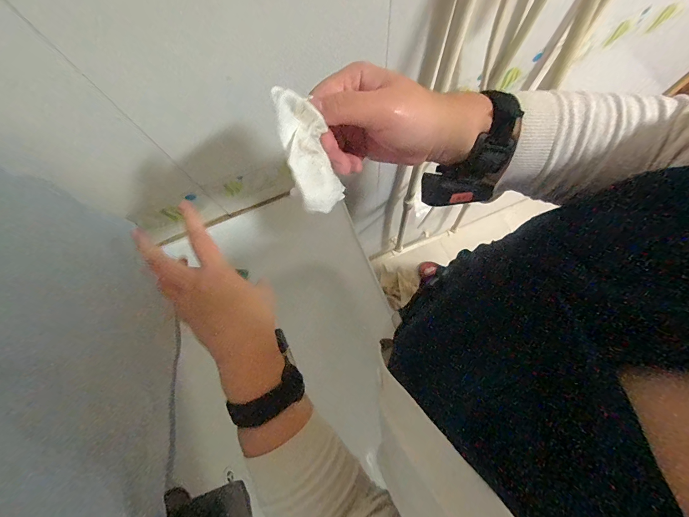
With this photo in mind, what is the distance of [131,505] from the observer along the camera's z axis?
1.062 ft

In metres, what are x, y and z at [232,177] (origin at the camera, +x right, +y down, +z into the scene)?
(-0.172, -0.124, 0.494)

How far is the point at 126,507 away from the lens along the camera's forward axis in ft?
1.047

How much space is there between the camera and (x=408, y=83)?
0.244m

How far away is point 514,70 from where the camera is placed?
1.728 feet

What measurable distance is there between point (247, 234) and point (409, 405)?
1.438 feet

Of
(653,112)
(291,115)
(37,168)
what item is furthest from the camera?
(37,168)

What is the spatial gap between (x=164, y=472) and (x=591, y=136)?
1.800 ft

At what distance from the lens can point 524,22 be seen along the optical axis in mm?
453

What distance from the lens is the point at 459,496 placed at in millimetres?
178

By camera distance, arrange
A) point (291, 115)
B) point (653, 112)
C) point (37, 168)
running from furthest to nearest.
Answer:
point (37, 168) → point (653, 112) → point (291, 115)

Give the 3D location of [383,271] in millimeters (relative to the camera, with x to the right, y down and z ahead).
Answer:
(171, 57, 1408)

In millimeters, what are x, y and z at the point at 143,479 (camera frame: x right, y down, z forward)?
(-217, 239, 346)

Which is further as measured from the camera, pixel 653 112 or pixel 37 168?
pixel 37 168

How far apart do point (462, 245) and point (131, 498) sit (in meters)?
1.364

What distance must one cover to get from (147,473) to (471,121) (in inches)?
18.90

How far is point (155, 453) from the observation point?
1.212ft

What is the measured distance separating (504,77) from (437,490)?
598mm

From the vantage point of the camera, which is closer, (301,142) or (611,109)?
(301,142)

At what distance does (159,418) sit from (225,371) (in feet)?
0.610

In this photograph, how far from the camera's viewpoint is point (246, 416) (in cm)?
29.5

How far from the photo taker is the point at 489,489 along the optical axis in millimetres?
170

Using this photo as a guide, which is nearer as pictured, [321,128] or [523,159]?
[321,128]
